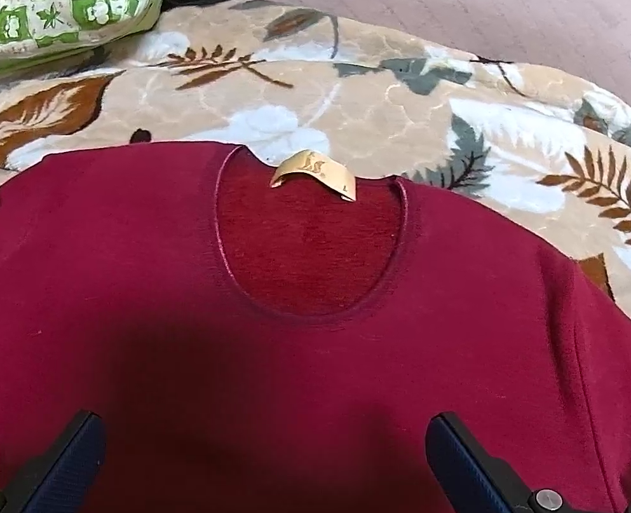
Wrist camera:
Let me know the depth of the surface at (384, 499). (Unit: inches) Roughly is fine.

about 5 in

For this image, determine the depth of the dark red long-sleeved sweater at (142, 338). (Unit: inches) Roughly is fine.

about 6 in

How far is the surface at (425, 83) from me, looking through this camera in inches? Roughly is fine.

about 11 in

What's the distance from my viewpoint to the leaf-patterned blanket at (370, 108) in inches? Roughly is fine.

about 10 in

